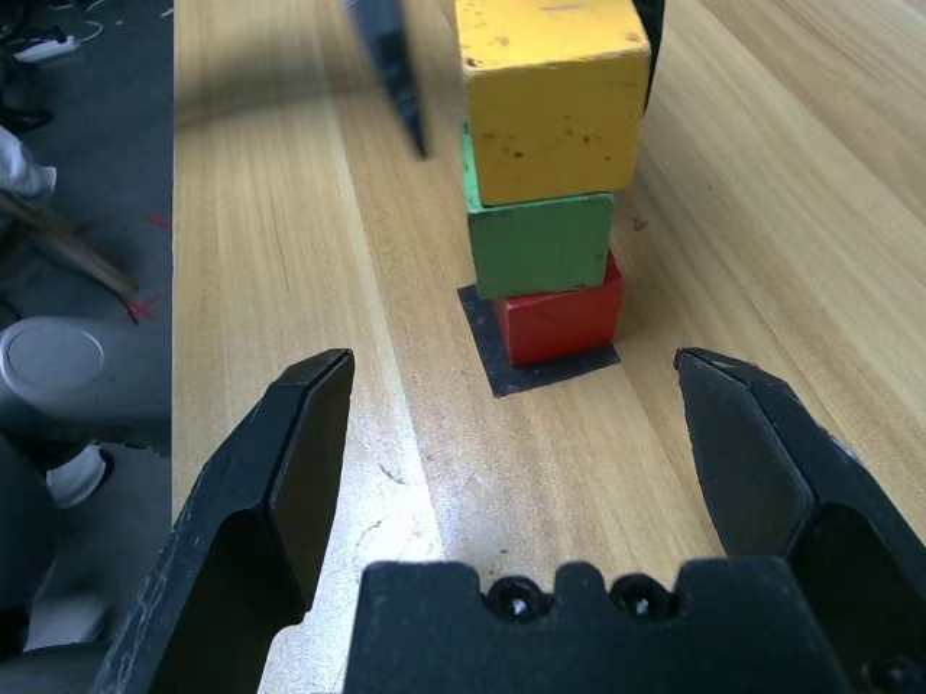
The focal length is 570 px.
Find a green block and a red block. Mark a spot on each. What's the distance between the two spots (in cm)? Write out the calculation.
Green block: pixel (538, 243), depth ≈ 16.1 cm
Red block: pixel (557, 323), depth ≈ 19.4 cm
Offset across the image ≈ 2.4 cm
Depth offset = 19.4 - 16.1 = 3.3 cm
Straight-line distance = √(offset across the image² + depth offset²) = √(2.4² + 3.3²) = 4.1 cm
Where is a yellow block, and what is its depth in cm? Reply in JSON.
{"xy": [551, 101], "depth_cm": 12.7}
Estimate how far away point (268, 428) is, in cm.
9.1
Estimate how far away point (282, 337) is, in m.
0.23
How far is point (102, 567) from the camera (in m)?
0.96
